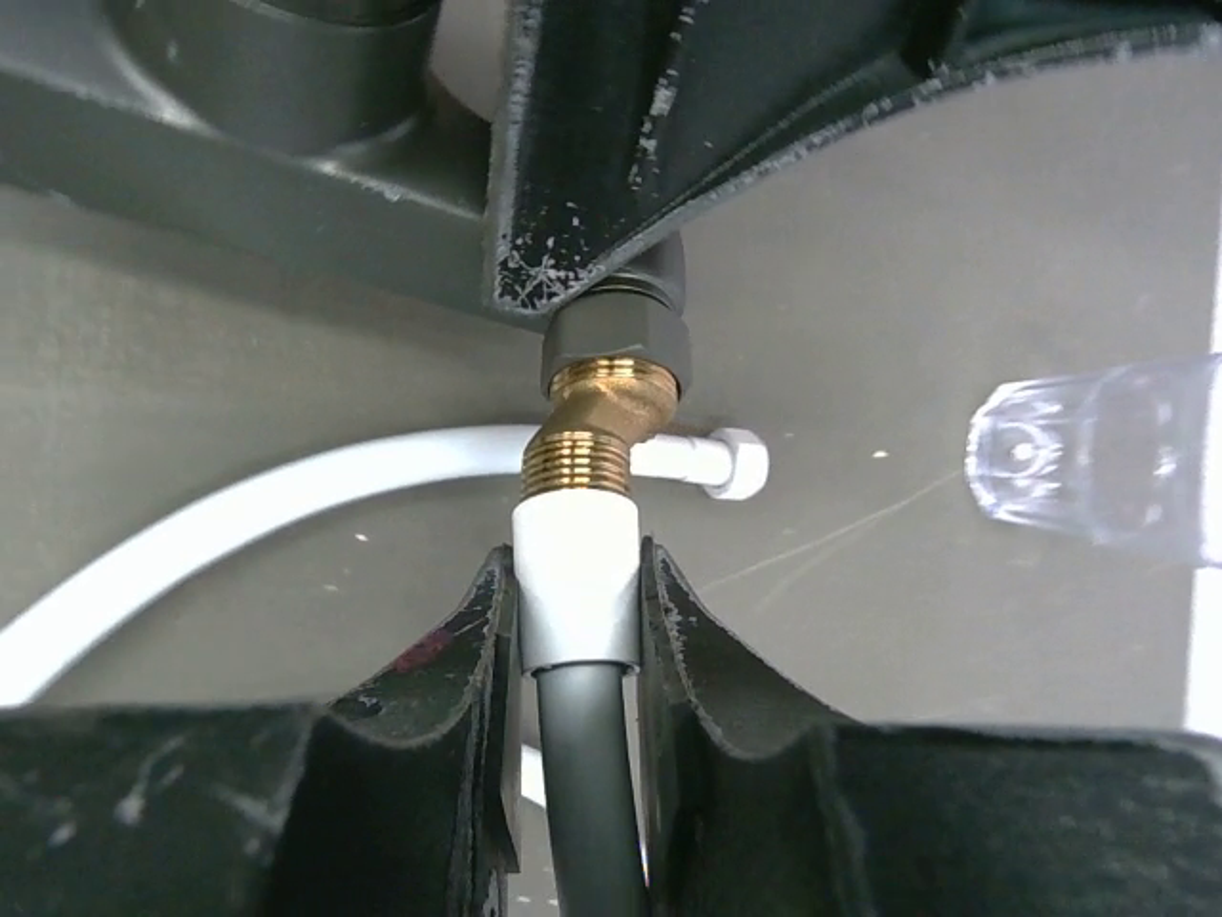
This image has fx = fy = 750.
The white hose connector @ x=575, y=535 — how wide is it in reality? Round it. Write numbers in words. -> two centimetres
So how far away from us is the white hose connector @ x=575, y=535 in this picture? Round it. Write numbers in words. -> twelve centimetres
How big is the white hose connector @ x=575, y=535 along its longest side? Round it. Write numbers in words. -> three centimetres
